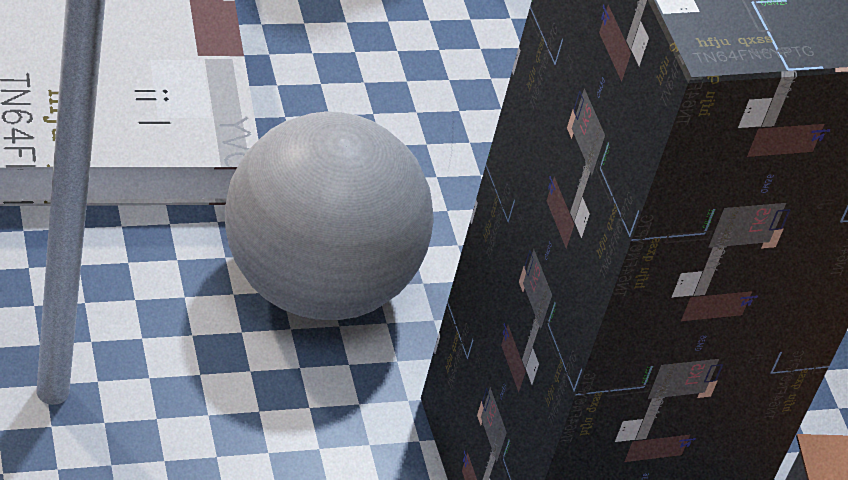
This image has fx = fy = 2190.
[request] From where this photo was taken, how far away is the ball at (329, 216)?
[A] 80.1 centimeters
[B] 56.8 centimeters
[reply] [B]
[request] I'd like the distance from the camera to the spot at pixel (385, 416).
[A] 38.5 centimeters
[B] 25.1 centimeters
[C] 59.0 centimeters
[reply] [C]
[request] depth from camera for the spot at pixel (378, 111)
[A] 67.0 centimeters
[B] 40.8 centimeters
[C] 109.9 centimeters
[reply] [A]
[request] Give the depth of the spot at pixel (562, 361) relative to the camera.
[A] 26.1 centimeters
[B] 49.1 centimeters
[C] 13.9 centimeters
[reply] [B]
[request] The spot at pixel (203, 160) vs the spot at pixel (500, 163): is the first one nearer the camera?
[A] No
[B] Yes
[reply] [A]
